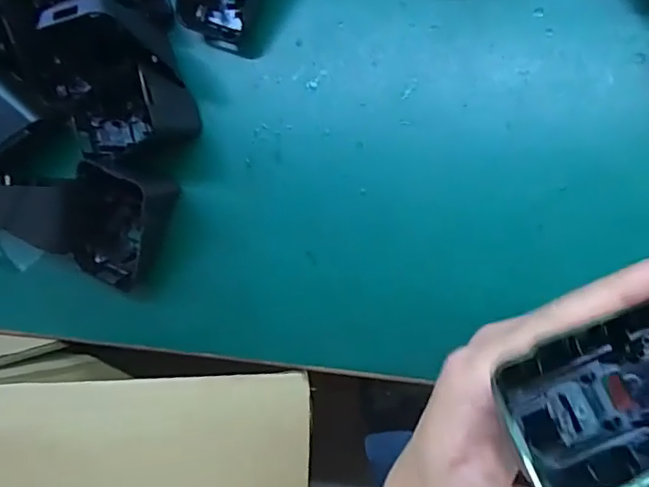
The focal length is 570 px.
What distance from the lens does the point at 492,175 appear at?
11.69 inches

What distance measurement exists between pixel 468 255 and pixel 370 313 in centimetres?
6.5

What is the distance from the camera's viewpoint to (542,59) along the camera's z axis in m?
0.29

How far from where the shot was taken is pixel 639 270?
164 millimetres

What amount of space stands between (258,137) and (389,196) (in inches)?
3.26

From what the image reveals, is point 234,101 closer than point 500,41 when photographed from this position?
No

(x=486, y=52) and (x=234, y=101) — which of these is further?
(x=234, y=101)

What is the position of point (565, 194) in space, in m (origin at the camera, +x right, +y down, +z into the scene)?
(0.126, -0.026, 0.282)

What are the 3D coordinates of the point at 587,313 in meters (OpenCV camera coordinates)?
(0.083, 0.022, 0.169)

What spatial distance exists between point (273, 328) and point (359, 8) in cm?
18.8

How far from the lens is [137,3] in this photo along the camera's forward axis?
0.36m

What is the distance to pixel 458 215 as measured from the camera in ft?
1.00

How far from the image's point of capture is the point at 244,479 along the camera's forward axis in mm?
313

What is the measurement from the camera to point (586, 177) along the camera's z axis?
0.915 feet

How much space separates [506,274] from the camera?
11.55 inches

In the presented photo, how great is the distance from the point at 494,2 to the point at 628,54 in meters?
0.08

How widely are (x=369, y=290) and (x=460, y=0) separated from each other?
168 millimetres

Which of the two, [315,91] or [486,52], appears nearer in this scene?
[486,52]

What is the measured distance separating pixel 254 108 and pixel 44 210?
0.400 ft

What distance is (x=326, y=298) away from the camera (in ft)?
1.08

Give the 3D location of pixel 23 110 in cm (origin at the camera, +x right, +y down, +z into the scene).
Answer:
(-16.3, -7.3, 34.3)
